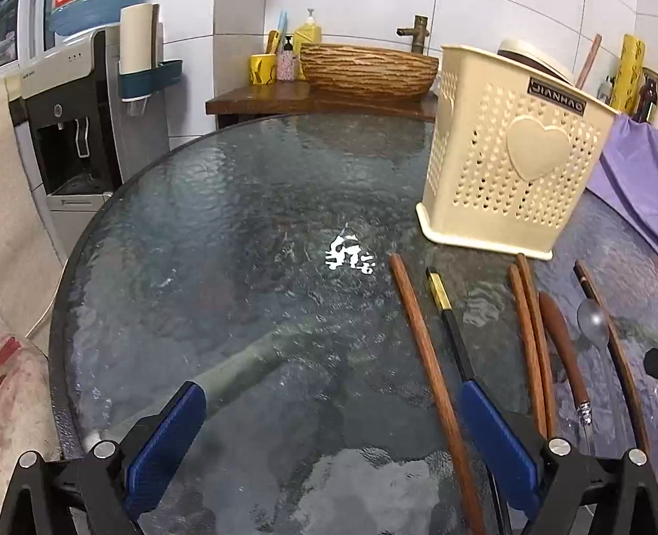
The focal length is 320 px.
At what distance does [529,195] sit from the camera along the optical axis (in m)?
0.212

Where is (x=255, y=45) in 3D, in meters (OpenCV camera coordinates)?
(-0.252, -0.767, 0.885)

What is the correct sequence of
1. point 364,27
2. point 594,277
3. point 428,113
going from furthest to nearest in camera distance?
point 364,27
point 428,113
point 594,277

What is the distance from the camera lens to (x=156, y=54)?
0.522m

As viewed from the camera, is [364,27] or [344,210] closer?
[344,210]

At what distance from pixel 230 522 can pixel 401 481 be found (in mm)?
76

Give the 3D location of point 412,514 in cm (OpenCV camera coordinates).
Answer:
(3.5, 10.3, 10.1)

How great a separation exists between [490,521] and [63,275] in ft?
1.069

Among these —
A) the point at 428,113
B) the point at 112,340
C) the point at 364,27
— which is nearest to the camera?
the point at 112,340

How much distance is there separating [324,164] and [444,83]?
0.186m

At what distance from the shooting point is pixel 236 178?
32.7 centimetres

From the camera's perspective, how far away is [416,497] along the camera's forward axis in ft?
0.353

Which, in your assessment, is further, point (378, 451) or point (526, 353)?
point (526, 353)

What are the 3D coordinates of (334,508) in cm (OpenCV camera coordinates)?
(0.2, 9.8, 10.4)

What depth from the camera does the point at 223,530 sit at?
0.092 m

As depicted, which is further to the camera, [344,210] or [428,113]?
[428,113]

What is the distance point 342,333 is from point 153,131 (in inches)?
33.96

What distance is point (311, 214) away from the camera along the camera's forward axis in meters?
0.274

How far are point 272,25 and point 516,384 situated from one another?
1.242 meters

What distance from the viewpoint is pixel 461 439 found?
0.125 metres

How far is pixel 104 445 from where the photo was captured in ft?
0.198

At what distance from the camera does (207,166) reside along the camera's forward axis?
1.156 feet
